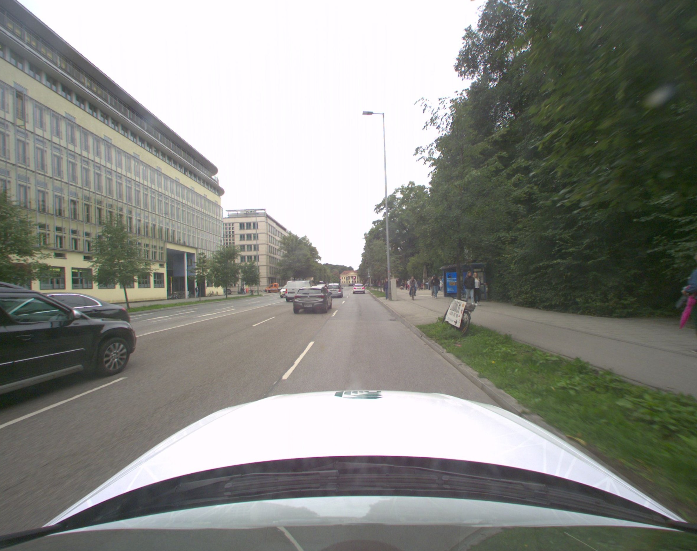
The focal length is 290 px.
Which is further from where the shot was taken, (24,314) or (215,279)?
(215,279)

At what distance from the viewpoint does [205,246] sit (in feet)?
160

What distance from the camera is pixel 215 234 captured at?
170ft

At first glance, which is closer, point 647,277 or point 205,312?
point 647,277

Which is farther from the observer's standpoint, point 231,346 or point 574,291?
point 574,291

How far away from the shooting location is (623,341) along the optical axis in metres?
5.47

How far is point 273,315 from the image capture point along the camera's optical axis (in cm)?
1386

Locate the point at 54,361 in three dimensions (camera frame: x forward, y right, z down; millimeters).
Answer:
(4104, -4171, 1200)

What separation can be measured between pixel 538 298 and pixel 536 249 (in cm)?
232

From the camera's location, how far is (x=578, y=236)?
10154 mm

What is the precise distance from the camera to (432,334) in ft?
25.3

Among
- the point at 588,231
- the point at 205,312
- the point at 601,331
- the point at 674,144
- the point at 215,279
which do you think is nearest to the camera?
the point at 674,144

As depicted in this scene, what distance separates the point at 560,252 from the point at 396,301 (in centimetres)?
1061

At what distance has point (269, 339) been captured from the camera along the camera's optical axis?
7.90 metres

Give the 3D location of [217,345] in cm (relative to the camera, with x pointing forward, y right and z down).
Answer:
(716, -326, 174)

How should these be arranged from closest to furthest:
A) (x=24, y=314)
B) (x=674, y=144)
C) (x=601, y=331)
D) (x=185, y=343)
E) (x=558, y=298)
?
(x=674, y=144) → (x=24, y=314) → (x=601, y=331) → (x=185, y=343) → (x=558, y=298)

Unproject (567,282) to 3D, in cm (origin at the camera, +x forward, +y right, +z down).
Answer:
(1036, 810, 27)

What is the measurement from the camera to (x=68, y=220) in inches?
1010

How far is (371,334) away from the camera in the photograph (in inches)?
332

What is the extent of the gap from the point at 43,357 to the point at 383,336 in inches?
264

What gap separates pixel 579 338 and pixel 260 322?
993 centimetres

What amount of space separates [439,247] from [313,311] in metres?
9.00

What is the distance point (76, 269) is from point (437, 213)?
3336cm
